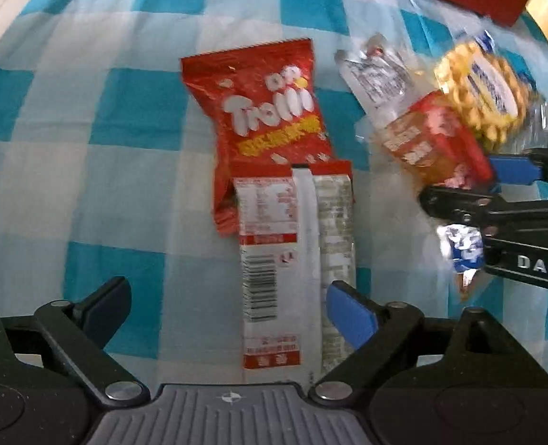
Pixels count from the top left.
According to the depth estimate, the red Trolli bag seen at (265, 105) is 7.3 inches from the camera.
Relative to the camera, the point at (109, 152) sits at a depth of 7.1 inches.
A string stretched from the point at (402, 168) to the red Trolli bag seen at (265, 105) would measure 3.7 inches.
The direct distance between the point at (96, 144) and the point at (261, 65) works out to 4.1 inches.
